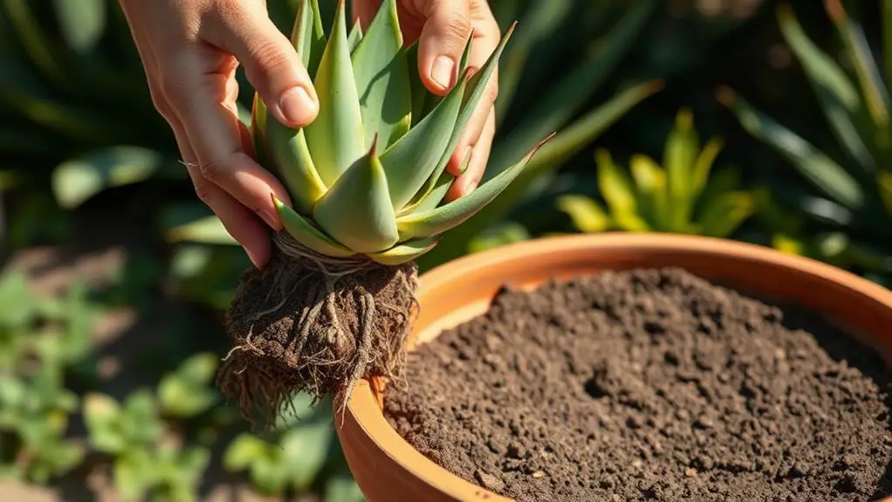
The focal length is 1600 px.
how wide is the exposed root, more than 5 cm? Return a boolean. True
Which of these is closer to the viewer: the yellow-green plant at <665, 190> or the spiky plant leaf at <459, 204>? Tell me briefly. The nearer one is the spiky plant leaf.
